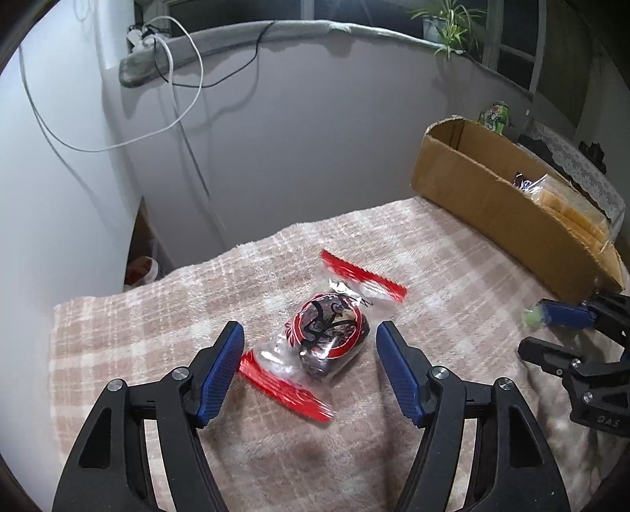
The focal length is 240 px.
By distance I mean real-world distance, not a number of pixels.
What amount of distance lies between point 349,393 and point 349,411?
0.033 ft

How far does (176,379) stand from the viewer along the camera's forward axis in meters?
0.069

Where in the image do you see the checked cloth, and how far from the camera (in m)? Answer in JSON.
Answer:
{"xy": [157, 327], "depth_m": 0.126}

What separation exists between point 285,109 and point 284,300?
46.3 centimetres

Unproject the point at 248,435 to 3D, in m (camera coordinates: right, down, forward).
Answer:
(-0.031, 0.085, 0.094)

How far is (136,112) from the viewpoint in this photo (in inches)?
12.31

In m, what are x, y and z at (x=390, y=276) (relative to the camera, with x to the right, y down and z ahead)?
(0.053, 0.009, 0.154)

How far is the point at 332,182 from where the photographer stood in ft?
2.089

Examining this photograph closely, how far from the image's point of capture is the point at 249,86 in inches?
14.91

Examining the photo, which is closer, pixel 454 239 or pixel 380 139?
pixel 454 239

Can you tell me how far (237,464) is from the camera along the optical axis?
0.083m

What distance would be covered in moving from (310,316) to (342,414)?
0.175 feet

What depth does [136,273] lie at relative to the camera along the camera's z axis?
0.453 m

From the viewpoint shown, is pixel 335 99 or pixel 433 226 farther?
pixel 335 99

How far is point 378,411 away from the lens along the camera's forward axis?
0.102 metres

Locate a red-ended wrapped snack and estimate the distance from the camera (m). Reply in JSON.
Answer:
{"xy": [328, 340], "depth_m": 0.102}

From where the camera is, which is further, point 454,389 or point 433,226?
point 433,226

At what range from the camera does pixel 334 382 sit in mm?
113

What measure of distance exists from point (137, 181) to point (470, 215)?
597 mm
